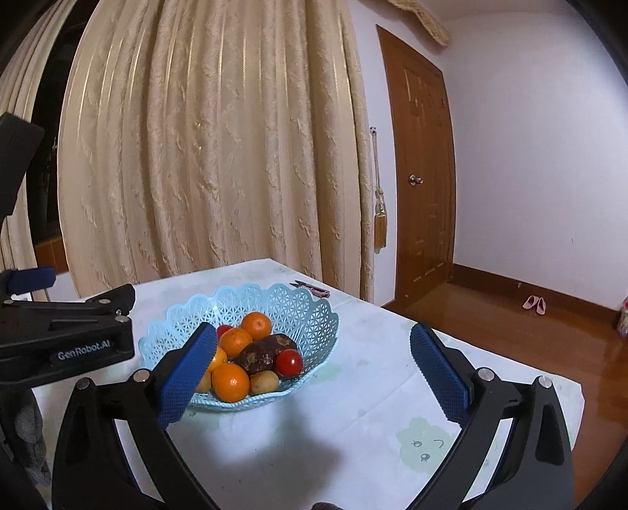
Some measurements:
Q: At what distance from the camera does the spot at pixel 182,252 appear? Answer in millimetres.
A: around 731 millimetres
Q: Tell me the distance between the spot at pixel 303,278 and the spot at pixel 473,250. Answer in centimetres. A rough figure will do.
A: around 210 centimetres
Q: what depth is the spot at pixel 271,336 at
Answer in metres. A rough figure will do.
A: around 0.26 metres
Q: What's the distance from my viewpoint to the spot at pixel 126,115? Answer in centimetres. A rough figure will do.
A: around 49 centimetres
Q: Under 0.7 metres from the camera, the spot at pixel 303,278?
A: yes
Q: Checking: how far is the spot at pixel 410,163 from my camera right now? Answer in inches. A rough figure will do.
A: around 56 inches
